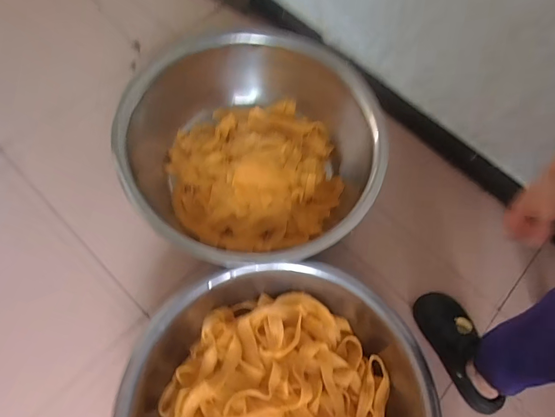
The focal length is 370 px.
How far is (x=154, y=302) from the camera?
83.4 centimetres

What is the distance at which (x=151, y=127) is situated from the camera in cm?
98.5

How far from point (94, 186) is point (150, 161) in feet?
0.487

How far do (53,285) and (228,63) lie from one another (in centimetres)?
71.0

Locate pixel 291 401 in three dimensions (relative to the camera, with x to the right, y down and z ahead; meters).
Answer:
(0.025, 0.346, 0.659)

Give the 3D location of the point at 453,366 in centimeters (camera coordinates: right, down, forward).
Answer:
(38.8, 34.8, 80.9)

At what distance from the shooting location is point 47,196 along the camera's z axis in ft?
3.051

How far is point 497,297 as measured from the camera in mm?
890

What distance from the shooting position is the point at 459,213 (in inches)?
37.52

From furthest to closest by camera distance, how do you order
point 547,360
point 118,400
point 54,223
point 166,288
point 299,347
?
point 54,223, point 166,288, point 299,347, point 118,400, point 547,360

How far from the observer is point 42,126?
0.967 metres

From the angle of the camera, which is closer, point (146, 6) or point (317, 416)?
point (317, 416)

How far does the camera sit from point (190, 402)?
2.222 ft

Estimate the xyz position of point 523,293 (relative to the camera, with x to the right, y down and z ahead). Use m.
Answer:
(0.682, 0.236, 1.020)

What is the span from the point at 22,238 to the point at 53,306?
200mm

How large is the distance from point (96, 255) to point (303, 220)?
1.648ft

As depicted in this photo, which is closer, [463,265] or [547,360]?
[547,360]

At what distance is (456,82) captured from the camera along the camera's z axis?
849 mm

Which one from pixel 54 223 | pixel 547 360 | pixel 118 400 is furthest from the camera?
pixel 54 223

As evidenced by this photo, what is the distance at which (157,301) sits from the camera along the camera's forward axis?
833 mm

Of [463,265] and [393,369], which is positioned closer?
[393,369]

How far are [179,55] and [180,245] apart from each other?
53.2 centimetres

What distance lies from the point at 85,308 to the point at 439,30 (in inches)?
40.01
